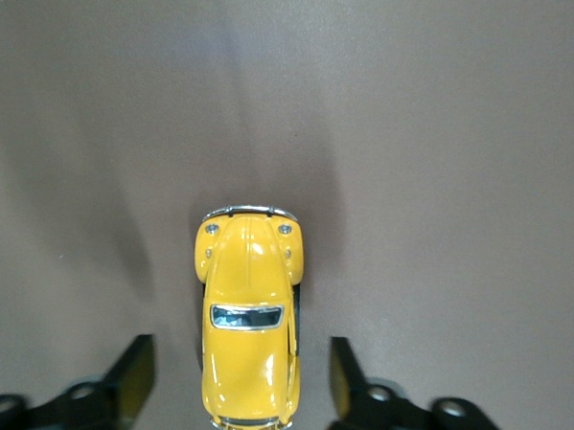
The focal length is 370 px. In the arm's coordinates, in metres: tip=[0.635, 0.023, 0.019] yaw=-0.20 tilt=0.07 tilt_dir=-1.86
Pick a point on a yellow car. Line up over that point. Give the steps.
Yellow car: pixel (246, 320)
Where the gripper would land: (245, 350)
Offset right in the image ≈ 0.003 m
Offset up in the image ≈ 0.022 m
Image right, in the arm's axes = (cos(yaw), sin(yaw)) = (cos(-0.20), sin(-0.20)) = (0.980, -0.199)
Image up, in the arm's axes = (-sin(yaw), cos(yaw)) = (0.199, 0.980)
Move = offset right × image right + offset up × image up = 0.003 × (0.980, -0.199) + 0.022 × (0.199, 0.980) = (0.007, 0.021) m
Target = tip + move = (0.635, 0.023) + (0.007, 0.021) = (0.642, 0.044) m
Length of the move = √(0.007² + 0.021²) = 0.022 m
Lined up before the move (within 0.02 m)? 0.022 ≥ 0.02, so no
